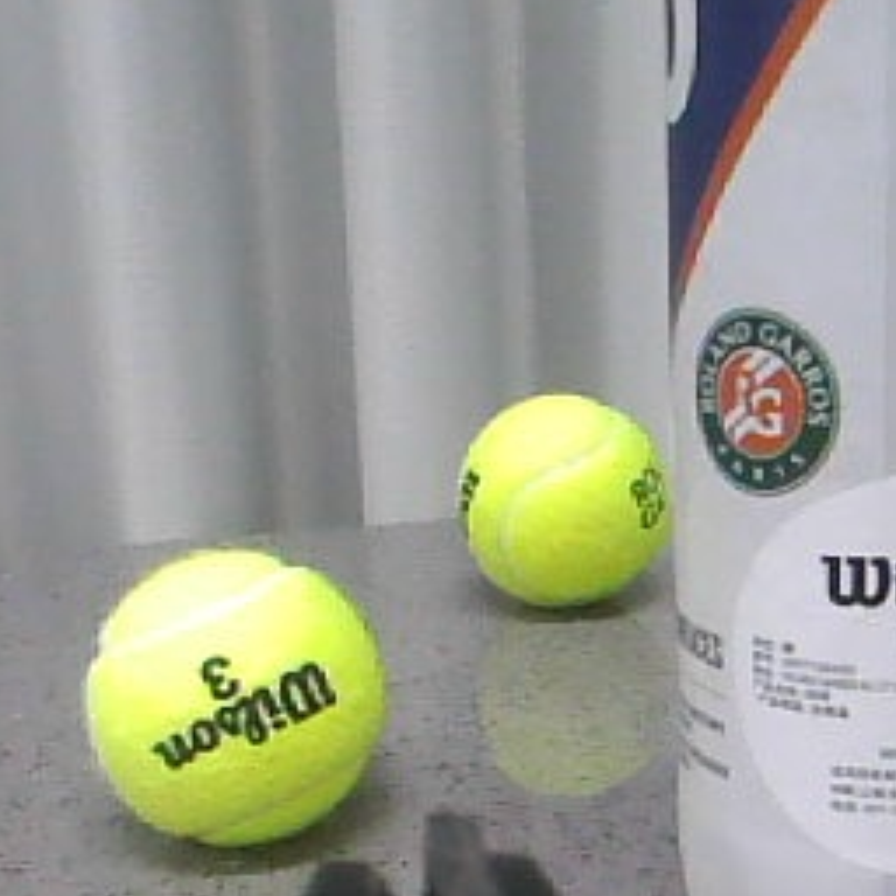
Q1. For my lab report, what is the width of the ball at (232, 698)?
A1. ~6.7cm

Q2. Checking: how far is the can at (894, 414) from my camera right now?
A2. ~26.8cm

